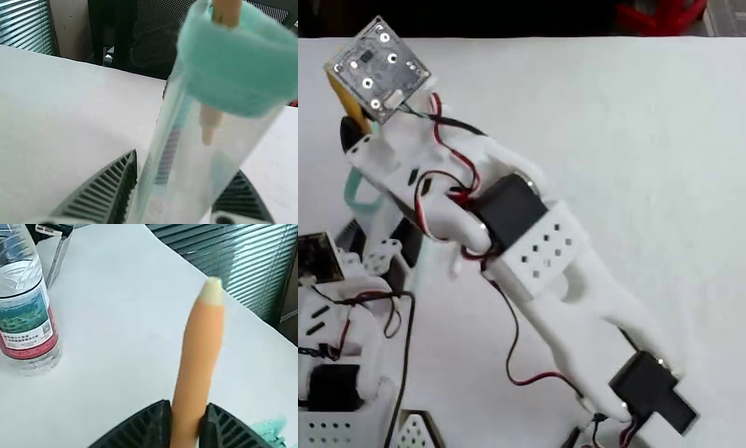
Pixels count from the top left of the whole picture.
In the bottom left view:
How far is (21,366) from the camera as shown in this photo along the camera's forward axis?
425 mm

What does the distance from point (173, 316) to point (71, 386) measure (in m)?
0.176

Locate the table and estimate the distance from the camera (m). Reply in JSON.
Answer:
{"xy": [119, 323], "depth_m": 0.504}

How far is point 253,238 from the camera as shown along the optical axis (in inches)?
37.84

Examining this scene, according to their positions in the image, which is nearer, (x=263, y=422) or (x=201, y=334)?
(x=201, y=334)

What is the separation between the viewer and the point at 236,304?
540mm

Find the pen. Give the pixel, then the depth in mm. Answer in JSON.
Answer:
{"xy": [193, 364], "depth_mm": 122}

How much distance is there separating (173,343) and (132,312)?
0.269ft

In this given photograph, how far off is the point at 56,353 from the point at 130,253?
0.254 m

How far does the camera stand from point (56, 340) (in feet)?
1.415

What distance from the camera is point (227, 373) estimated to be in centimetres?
45.1

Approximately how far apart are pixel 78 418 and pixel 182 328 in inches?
7.47

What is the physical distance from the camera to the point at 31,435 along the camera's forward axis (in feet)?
1.263

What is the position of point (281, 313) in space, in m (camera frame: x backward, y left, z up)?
(-1.165, -0.445, 0.079)

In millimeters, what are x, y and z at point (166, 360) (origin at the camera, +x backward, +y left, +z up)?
(-461, -22, -32)

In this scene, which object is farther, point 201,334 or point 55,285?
point 55,285

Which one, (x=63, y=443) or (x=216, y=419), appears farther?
(x=63, y=443)

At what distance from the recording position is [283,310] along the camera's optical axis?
1152 millimetres

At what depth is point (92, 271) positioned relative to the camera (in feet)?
1.909
